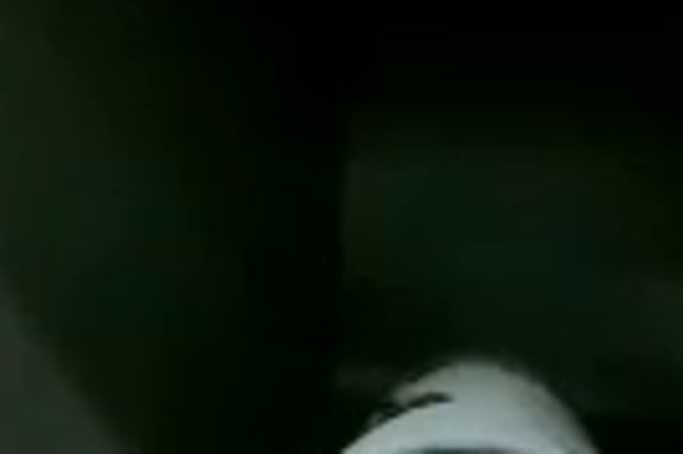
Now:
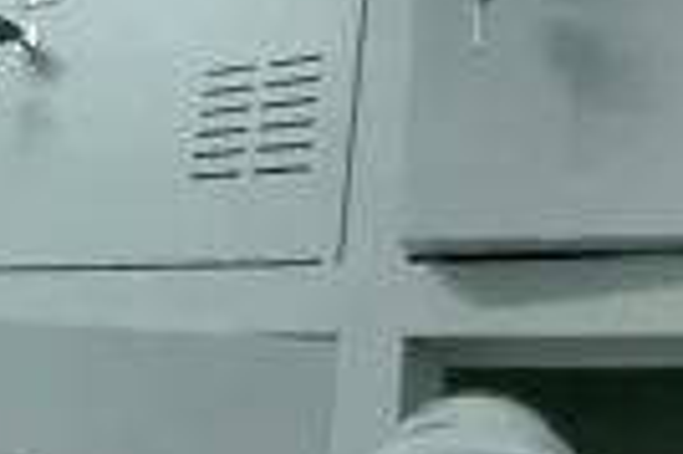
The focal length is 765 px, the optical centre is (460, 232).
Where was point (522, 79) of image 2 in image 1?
out of view
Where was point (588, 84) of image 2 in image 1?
out of view
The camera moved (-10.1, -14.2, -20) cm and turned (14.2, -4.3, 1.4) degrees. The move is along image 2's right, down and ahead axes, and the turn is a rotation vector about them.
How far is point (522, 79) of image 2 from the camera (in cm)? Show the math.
Match in image 1: out of view, so can't triangulate
Estimated depth ≈ 29.2 cm
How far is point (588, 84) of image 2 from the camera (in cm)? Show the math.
Match in image 1: out of view, so can't triangulate
Estimated depth ≈ 28.6 cm
